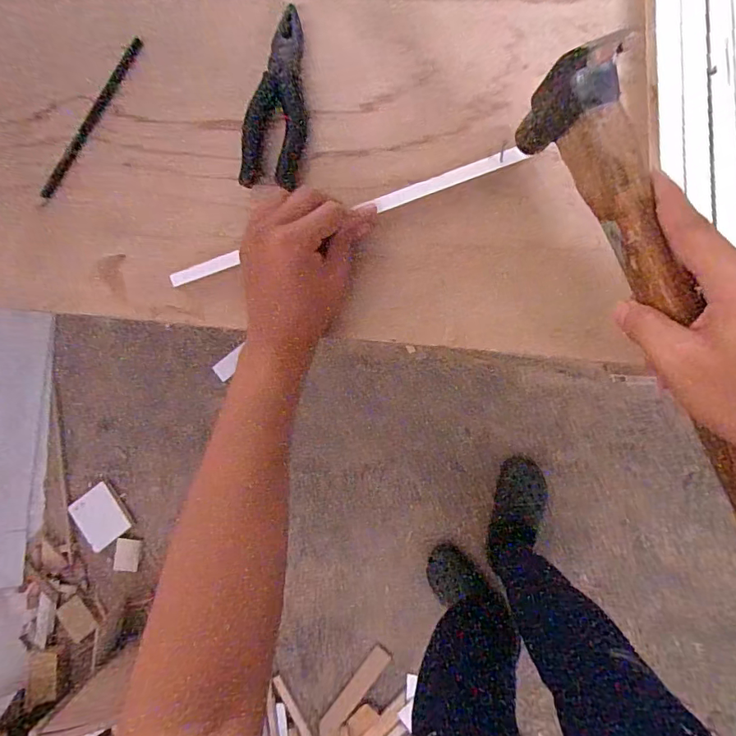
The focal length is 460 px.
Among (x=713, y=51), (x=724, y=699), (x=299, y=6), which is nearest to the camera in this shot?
(x=713, y=51)

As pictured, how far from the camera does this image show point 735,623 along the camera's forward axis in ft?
3.300

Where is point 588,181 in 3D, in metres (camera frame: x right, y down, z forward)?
(0.124, -0.104, 0.261)

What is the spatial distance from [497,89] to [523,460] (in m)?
0.850

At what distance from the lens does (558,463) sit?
1042mm

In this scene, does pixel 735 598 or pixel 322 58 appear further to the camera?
pixel 735 598

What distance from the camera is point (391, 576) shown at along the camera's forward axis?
1.089 meters

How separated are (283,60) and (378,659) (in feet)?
3.809

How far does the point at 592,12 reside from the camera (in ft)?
1.166

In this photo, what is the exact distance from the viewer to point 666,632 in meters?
1.005

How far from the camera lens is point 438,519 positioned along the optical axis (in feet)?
3.527

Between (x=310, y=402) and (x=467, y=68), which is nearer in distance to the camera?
(x=467, y=68)

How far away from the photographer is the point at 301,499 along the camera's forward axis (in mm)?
1103

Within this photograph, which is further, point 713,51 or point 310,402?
point 310,402

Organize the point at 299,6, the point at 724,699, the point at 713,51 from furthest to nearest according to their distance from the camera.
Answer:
the point at 724,699, the point at 299,6, the point at 713,51

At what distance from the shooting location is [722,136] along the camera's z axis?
328 millimetres

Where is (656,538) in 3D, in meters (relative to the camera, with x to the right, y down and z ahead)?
(0.636, 0.376, 1.023)

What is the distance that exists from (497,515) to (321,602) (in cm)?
46.1

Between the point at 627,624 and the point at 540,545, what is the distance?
245mm

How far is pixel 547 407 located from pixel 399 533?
1.467 ft

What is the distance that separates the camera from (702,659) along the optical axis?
99.4 cm

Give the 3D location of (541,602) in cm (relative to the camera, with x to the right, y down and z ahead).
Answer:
(30.5, 41.2, 81.5)

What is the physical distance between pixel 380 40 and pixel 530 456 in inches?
35.31
